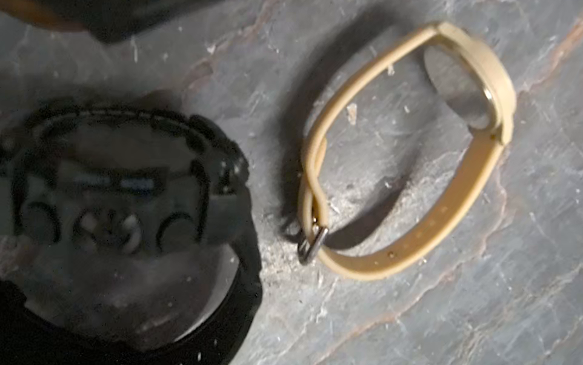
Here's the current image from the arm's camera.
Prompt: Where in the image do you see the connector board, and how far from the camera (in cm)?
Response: connector board not visible

